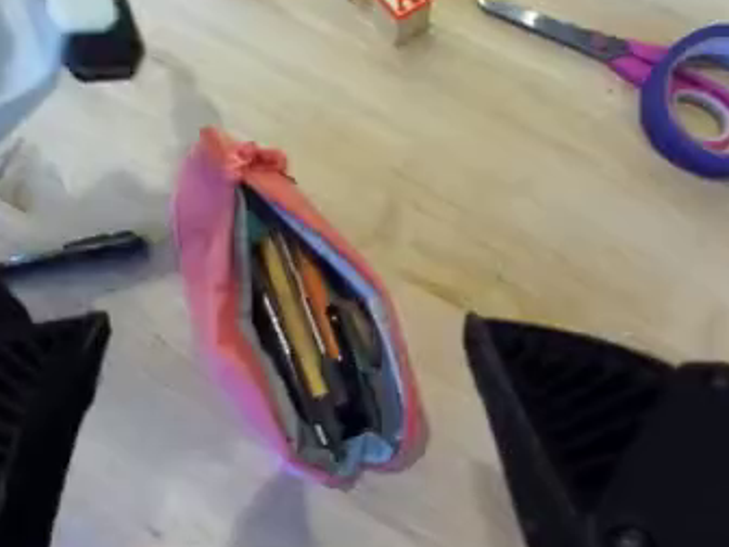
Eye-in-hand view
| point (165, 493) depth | 46.9 cm. |
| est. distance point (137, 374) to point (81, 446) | 5.5 cm. |
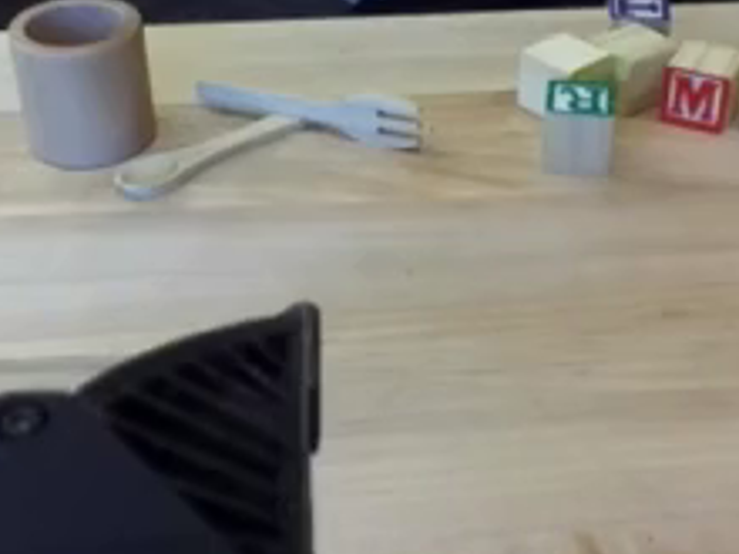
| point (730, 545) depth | 37.8 cm. |
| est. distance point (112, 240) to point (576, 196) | 19.8 cm. |
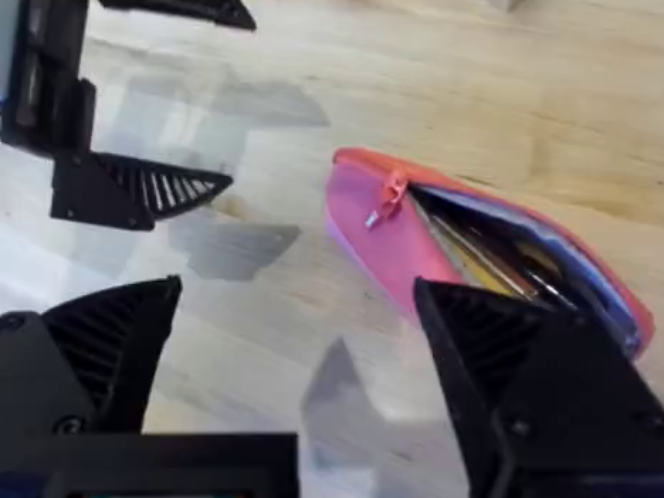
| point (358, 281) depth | 41.3 cm. |
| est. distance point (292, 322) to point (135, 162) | 18.1 cm. |
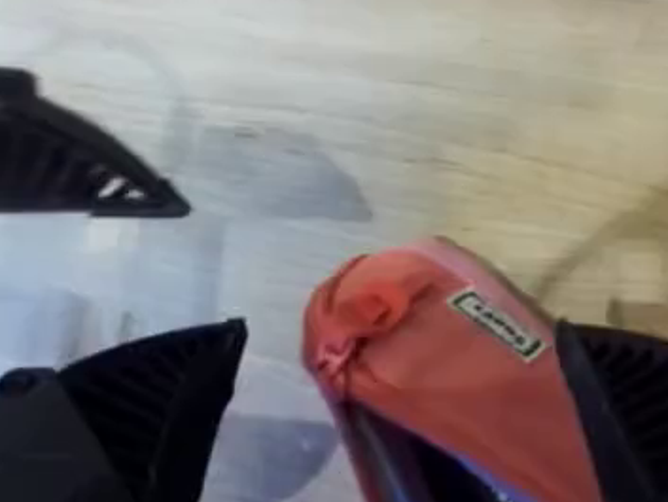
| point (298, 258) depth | 33.0 cm. |
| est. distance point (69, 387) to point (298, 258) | 18.7 cm. |
